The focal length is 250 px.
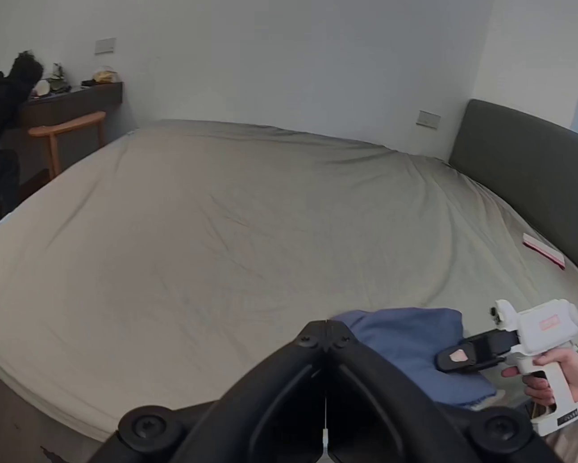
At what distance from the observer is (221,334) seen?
35.2 cm

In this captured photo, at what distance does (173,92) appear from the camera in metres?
1.283

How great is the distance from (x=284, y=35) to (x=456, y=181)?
4.112 ft

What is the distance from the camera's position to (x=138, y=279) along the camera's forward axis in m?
0.406

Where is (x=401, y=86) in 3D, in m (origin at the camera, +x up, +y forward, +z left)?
(0.883, 1.267, -0.664)

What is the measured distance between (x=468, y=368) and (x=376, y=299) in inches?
8.28

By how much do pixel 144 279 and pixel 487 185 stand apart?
158.6cm

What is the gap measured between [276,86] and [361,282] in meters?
1.251

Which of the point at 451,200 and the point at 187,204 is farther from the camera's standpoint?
the point at 451,200

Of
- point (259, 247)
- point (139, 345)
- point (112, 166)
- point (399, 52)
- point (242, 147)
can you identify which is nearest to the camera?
point (139, 345)

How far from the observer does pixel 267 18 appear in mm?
1063

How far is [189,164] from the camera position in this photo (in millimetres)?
834

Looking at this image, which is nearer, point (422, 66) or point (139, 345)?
point (139, 345)

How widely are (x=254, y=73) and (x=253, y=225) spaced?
3.593 ft

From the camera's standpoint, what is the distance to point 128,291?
1.249 feet

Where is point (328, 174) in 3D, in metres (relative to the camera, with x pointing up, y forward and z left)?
(0.211, 0.922, -0.146)

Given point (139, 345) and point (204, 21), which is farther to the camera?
point (204, 21)

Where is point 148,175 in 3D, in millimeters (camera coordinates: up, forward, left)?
(166, 727, 454)

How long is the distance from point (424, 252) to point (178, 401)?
0.598 metres

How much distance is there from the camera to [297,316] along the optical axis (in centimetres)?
39.5

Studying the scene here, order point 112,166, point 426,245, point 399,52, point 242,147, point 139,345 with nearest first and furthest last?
point 139,345, point 426,245, point 112,166, point 242,147, point 399,52

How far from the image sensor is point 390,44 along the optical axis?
3.681 feet

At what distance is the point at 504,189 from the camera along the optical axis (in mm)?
993
